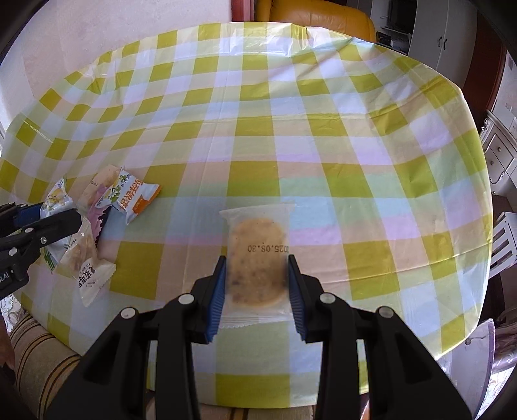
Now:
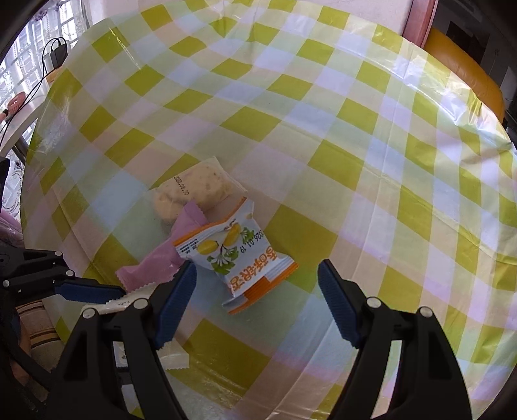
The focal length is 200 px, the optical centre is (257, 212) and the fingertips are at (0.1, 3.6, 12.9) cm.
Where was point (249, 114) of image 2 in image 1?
[126, 135]
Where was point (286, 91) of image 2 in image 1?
[147, 110]
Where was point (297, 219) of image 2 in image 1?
[159, 168]
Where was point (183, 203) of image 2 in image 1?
[95, 190]
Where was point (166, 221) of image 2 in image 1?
[89, 205]
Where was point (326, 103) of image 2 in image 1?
[174, 102]
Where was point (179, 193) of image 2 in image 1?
[93, 188]
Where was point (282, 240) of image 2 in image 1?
[152, 181]
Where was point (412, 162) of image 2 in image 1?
[247, 101]
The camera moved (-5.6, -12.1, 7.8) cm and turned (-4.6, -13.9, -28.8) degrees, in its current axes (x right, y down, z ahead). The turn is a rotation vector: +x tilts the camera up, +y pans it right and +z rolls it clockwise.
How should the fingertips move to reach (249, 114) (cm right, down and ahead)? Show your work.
In image 1: (126, 135)
Lens distortion: too large to triangulate
Depth by eye ≈ 23.2 cm
Right of the camera ≈ -1.0 cm
Down from the camera ≈ -12.5 cm
Offset = (right, down, depth) - fingertips = (-1.0, -12.5, 23.2) - (0.1, 3.6, 12.9) = (-1.1, -16.1, 10.3) cm
Is that point where the fingertips would close? no
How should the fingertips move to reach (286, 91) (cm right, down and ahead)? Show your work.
In image 1: (147, 110)
Lens distortion: too large to triangulate
Depth by eye ≈ 25.8 cm
Right of the camera ≈ 4.2 cm
Down from the camera ≈ -18.2 cm
Offset = (right, down, depth) - fingertips = (4.2, -18.2, 25.8) - (0.1, 3.6, 12.9) = (4.1, -21.8, 12.9) cm
Is that point where the fingertips would close? no
